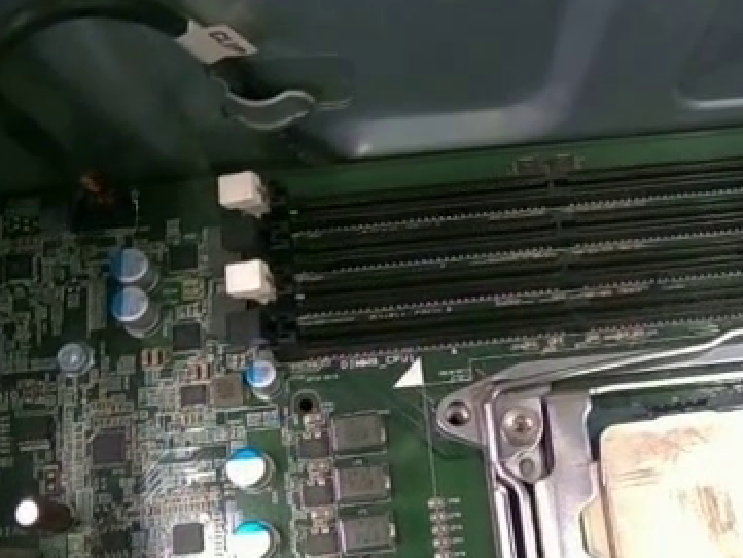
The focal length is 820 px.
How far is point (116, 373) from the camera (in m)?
0.179
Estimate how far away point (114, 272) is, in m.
0.175
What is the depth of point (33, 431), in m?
0.175
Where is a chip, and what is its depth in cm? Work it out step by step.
Pixel: (357, 433)
Endpoints: (332, 433), (385, 433)
Apparent span = 385 - 332 = 53 px
Actual span ≈ 1.1 cm
Depth = focal length · actual span / apparent span = 820 · 1.1 / 53 = 17.0 cm
